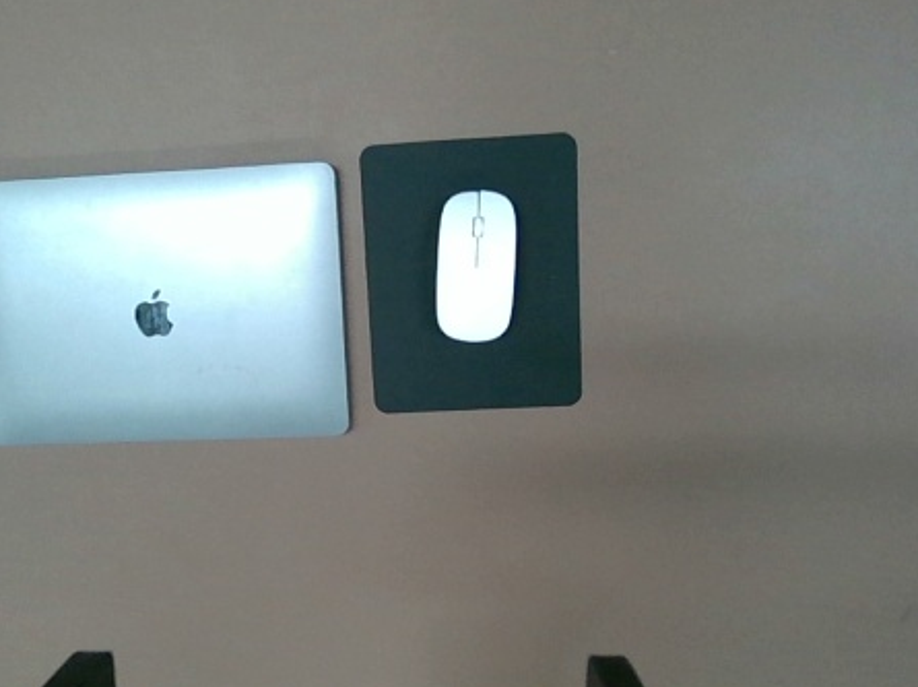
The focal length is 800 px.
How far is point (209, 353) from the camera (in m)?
0.638
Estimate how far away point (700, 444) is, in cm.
63.7
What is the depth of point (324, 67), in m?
0.602
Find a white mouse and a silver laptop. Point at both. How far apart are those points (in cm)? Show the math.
White mouse: at (479, 221), depth ≈ 59.5 cm
Silver laptop: at (149, 304), depth ≈ 63.4 cm
Gap in the image plane ≈ 26.4 cm
Depth gap = 63.4 - 59.5 = 3.9 cm
Distance = sqrt(gap in the image plane^2 + depth gap^2) = sqrt(26.4^2 + 3.9^2) = 26.7 cm
